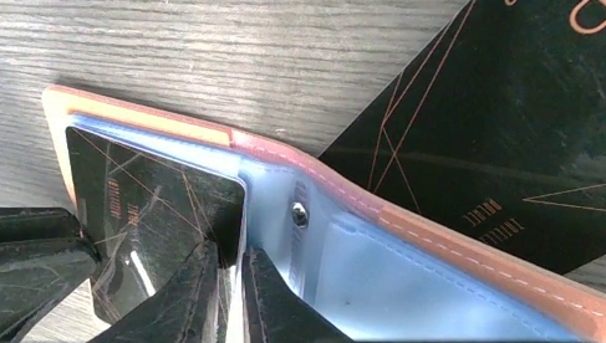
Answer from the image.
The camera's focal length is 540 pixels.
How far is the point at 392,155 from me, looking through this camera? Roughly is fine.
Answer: 12 cm from the camera.
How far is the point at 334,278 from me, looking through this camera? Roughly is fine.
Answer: 13 cm from the camera.
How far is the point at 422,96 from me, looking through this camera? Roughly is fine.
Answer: 11 cm from the camera.
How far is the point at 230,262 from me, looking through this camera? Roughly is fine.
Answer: 15 cm from the camera.
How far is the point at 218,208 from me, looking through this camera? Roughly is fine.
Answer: 14 cm from the camera.
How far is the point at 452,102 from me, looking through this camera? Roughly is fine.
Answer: 11 cm from the camera.
